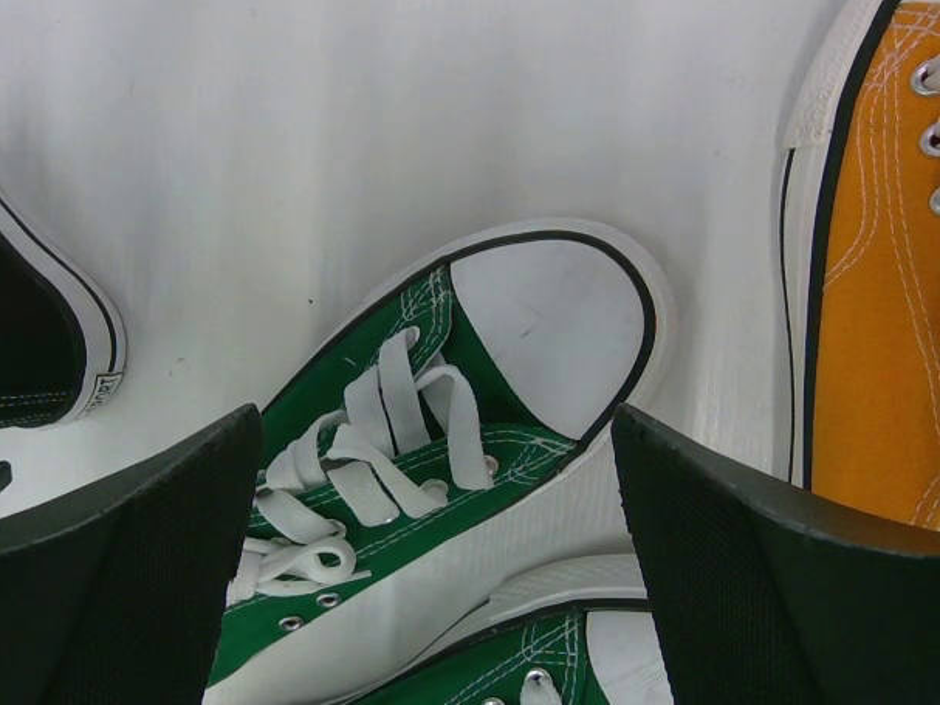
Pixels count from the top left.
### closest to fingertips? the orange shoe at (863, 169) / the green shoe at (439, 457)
The nearer one: the green shoe.

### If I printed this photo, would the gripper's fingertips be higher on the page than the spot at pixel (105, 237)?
No.

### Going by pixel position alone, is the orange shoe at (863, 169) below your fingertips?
No.

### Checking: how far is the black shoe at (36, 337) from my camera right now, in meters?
Depth: 0.245 m.

